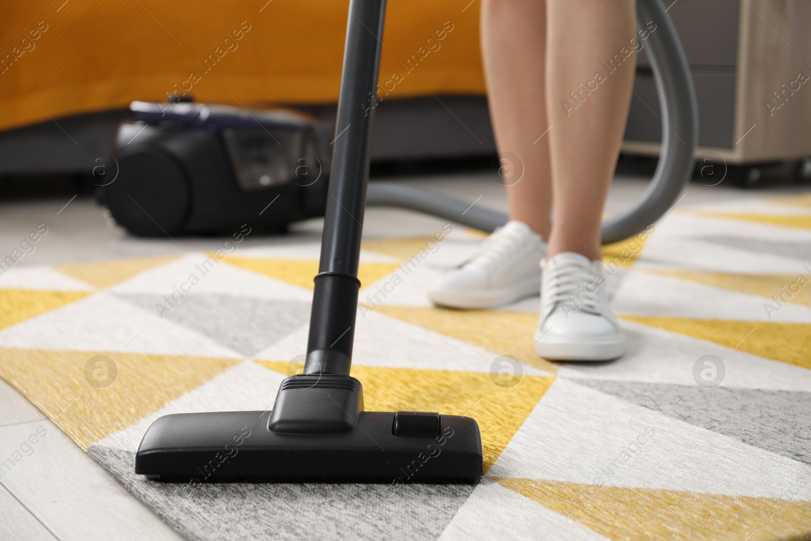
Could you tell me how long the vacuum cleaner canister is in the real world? 0.34 meters
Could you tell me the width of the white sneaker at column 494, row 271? 0.08 meters
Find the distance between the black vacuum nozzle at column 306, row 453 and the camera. 0.90 meters
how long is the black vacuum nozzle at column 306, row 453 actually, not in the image 0.27 meters
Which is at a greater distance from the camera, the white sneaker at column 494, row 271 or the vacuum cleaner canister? the vacuum cleaner canister
